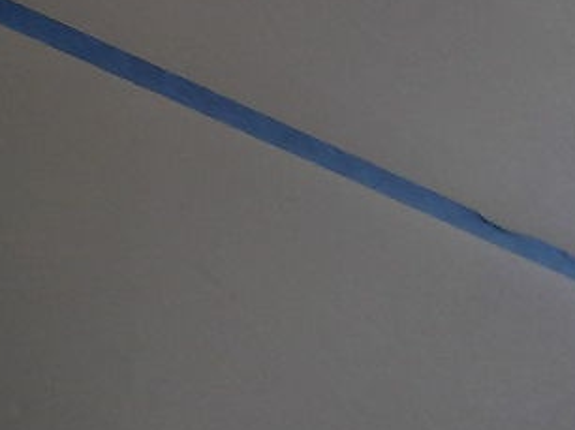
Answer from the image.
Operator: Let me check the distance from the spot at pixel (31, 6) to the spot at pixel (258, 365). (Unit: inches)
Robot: 6.6 in.
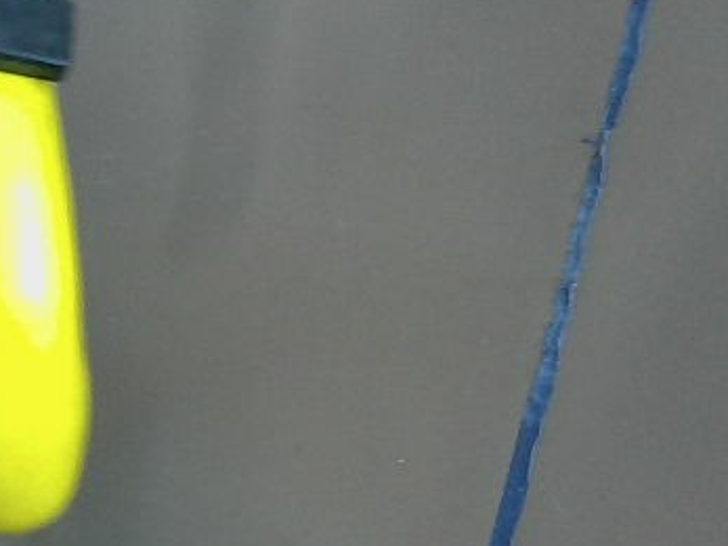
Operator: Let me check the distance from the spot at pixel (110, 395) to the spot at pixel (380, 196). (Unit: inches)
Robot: 7.6 in.
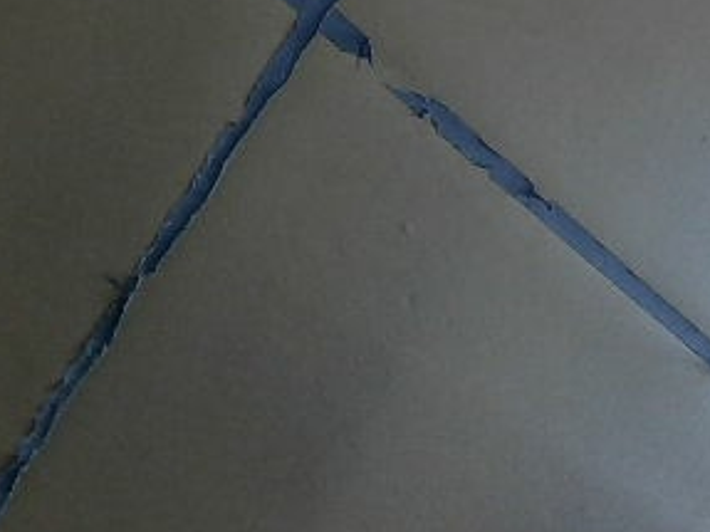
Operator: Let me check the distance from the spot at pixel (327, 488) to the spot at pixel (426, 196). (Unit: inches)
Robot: 4.5 in.
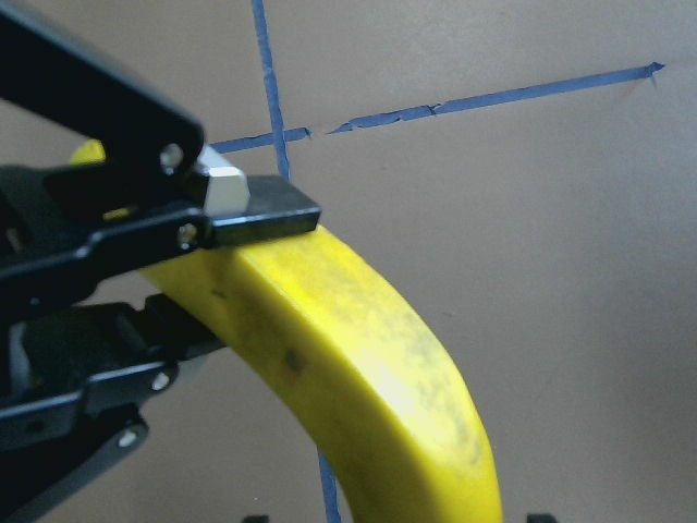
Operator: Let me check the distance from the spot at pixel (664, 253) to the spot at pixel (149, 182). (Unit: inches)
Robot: 15.2 in.
